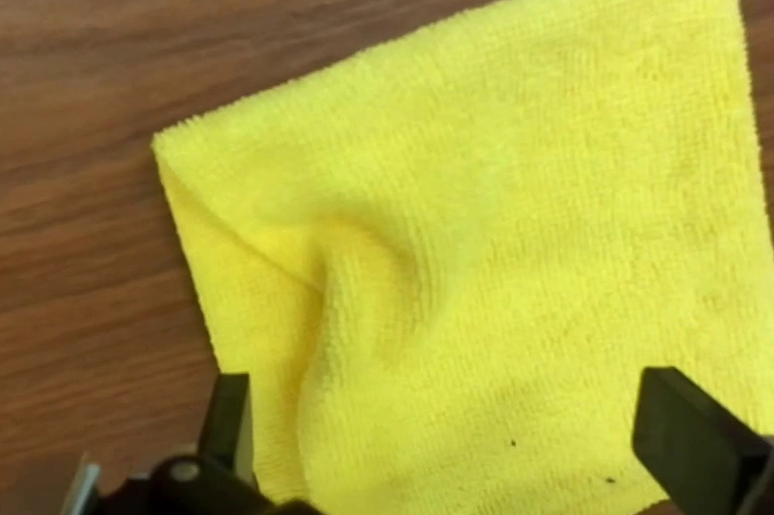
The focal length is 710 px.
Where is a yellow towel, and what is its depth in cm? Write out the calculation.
Position in the image: (469, 210)
Endpoints: (225, 370), (762, 194)
Size in pixels = sqrt((762 - 225)^2 + (370 - 194)^2) = 565 px
Real size: about 15.4 cm
Distance = focal length * real size / size in pixels = 710 * 15.4 / 565 = 19.4 cm
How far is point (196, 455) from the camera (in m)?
0.119
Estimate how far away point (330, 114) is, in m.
0.170
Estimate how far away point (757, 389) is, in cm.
20.7
